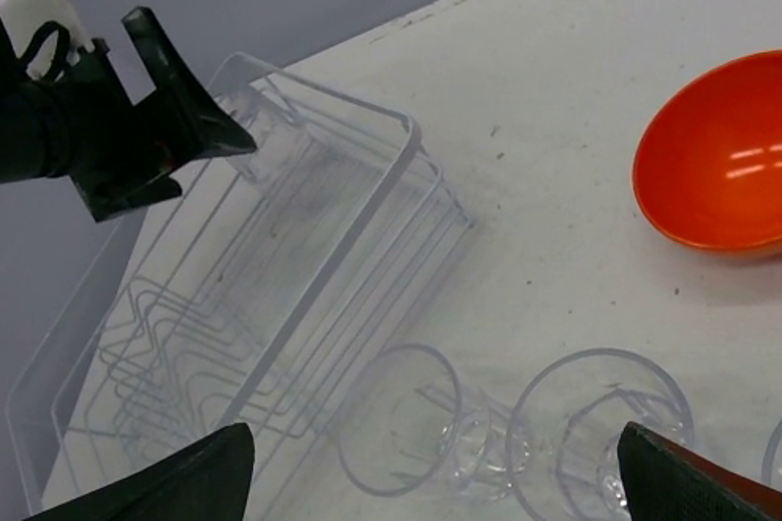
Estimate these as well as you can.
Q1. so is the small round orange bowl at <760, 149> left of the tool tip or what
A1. No

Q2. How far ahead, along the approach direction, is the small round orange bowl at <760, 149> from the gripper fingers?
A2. The small round orange bowl at <760, 149> is 206mm ahead.

